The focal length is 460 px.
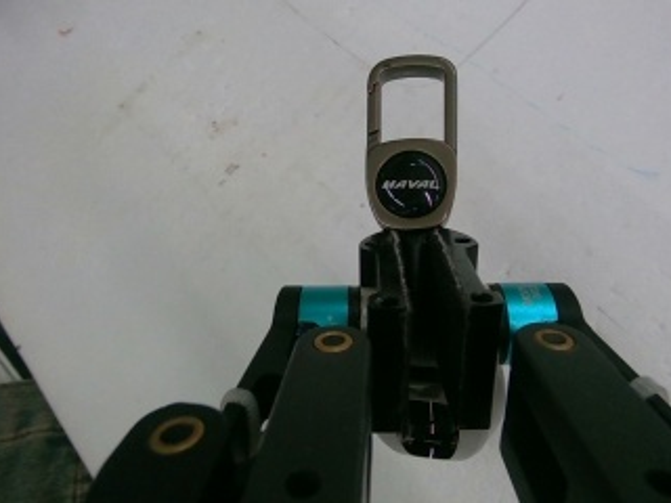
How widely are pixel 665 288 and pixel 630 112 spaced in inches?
3.62

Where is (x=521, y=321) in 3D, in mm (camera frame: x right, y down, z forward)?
(35, 13, 83)

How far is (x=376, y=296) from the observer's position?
0.084 metres

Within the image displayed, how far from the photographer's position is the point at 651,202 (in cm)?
20.8

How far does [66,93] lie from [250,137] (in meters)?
0.149

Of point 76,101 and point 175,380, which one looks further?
point 76,101

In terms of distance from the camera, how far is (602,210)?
21.3cm

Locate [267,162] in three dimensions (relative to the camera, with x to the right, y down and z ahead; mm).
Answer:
(-39, -52, 268)

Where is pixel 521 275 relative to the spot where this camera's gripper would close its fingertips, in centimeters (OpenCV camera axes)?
(7.4, 0.3, 10.3)

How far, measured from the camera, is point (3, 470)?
0.288m

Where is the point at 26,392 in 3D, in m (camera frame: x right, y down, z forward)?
(-0.204, 0.094, 0.314)

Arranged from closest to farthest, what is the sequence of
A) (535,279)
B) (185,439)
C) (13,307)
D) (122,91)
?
1. (185,439)
2. (535,279)
3. (13,307)
4. (122,91)

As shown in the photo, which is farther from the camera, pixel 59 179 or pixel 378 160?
pixel 59 179

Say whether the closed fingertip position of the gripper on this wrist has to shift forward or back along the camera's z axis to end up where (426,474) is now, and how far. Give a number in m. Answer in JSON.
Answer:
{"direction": "forward", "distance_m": 0.091}

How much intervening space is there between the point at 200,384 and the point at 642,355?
214 millimetres

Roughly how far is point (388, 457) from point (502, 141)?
0.553 ft

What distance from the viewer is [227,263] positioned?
25.7 centimetres

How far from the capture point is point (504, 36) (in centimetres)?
25.2

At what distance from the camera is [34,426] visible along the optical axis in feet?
0.991

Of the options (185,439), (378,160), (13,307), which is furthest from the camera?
(13,307)

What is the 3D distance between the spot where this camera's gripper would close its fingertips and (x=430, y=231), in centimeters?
2.0

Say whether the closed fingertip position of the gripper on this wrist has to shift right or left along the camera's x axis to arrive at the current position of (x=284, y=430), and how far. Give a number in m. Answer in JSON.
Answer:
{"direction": "left", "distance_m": 0.023}

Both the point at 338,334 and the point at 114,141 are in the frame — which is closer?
the point at 338,334

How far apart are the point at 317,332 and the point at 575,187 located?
0.636ft

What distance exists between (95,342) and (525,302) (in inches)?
9.96

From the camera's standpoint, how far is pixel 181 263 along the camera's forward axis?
0.265 meters

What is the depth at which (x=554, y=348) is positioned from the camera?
6.7 cm
